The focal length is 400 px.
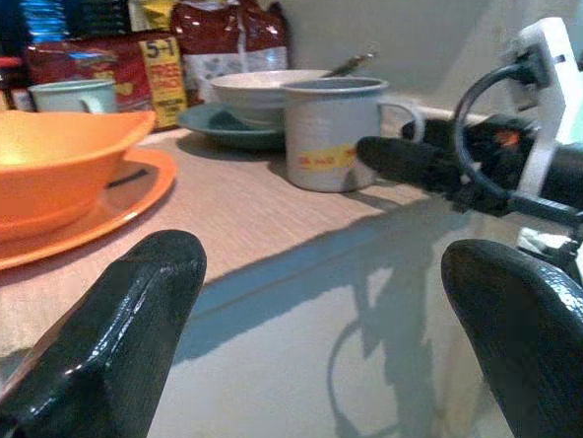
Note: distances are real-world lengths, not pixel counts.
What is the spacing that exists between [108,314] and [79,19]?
72.5 centimetres

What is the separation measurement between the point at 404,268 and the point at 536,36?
0.756 feet

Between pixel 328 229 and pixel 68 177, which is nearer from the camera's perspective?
pixel 68 177

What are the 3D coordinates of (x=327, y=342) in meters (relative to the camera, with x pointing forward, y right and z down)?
(0.364, 0.033, 0.112)

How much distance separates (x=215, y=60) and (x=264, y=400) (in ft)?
1.429

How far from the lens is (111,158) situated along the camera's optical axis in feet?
0.790

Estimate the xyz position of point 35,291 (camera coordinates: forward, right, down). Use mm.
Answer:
(209, -134, 38)

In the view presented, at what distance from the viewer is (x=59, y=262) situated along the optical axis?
0.764 ft

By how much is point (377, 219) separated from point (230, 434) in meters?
0.216

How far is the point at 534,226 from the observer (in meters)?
0.238

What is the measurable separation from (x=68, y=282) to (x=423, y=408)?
508mm

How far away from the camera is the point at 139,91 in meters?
0.523

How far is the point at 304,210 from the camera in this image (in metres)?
0.294

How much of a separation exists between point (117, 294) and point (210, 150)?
39.4 cm

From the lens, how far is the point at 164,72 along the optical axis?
53.6 cm

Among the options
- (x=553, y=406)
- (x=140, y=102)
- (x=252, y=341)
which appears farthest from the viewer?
(x=140, y=102)

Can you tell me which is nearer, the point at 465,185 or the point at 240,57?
the point at 465,185

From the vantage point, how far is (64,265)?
230 millimetres

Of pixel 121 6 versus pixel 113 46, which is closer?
pixel 113 46

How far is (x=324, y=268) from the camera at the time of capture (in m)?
0.322

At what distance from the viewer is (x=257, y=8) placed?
587mm

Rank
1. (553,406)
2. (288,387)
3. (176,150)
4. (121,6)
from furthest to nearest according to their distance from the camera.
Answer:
(121,6), (176,150), (288,387), (553,406)

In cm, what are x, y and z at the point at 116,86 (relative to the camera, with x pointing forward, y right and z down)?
(50.5, -22.2, -16.8)
